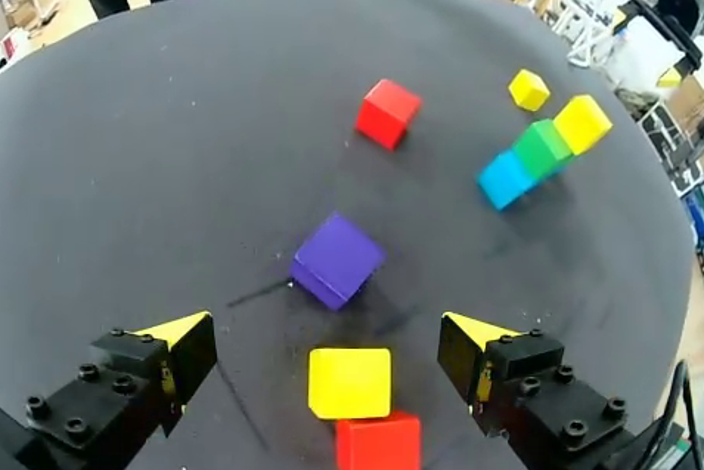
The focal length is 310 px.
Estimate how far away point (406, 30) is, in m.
0.296
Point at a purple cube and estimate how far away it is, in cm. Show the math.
Position in the image: (337, 257)
Endpoints: (309, 238), (362, 285)
Apparent span = sqrt((362 - 309)**2 + (285 - 238)**2) = 71 px
Actual span ~ 3.0 cm
Distance from the camera = focal length * actual span / apparent span = 310 * 3.0 / 71 = 13.1 cm
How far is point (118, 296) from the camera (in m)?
0.127
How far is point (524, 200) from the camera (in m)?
0.213
